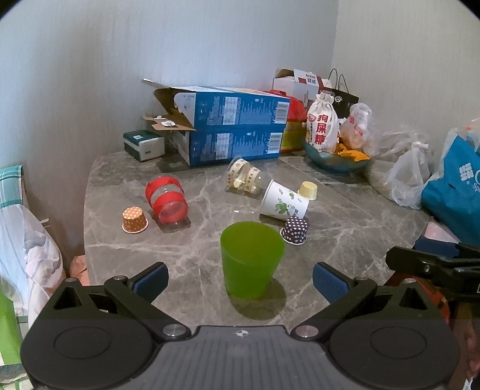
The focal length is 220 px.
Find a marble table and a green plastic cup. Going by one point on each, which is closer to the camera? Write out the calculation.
Marble table: pixel (345, 240), depth ≈ 38.4 cm
Green plastic cup: pixel (250, 259), depth ≈ 23.0 cm
Compare the depths: 23.0 < 38.4
Closer: green plastic cup
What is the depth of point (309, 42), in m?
0.78
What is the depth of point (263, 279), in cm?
24.4
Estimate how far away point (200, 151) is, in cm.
55.8
